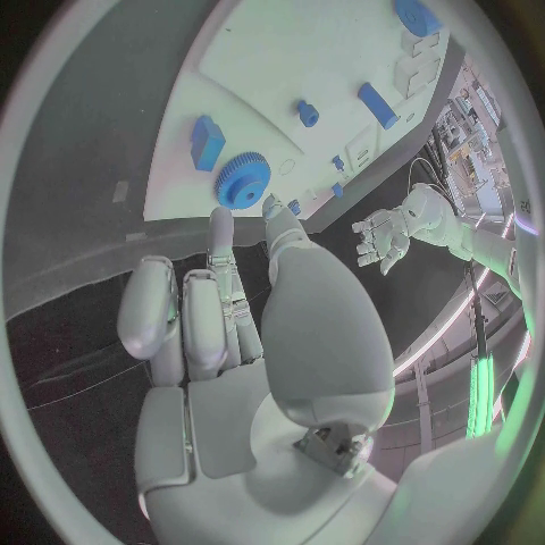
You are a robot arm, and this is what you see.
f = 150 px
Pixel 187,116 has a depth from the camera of 69 mm.
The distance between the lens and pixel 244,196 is 141 mm.
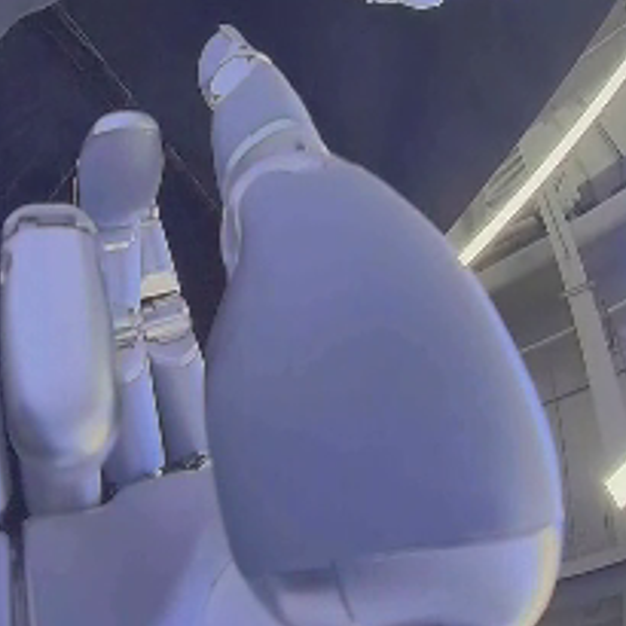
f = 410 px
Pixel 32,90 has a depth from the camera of 591 mm.
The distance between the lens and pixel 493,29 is 1088 mm.
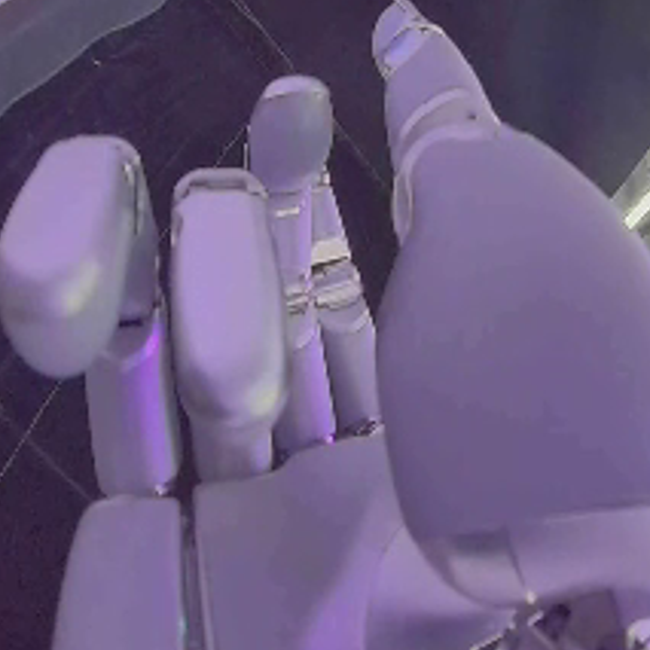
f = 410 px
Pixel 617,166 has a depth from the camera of 1076 mm.
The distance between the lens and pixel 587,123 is 1008 mm.
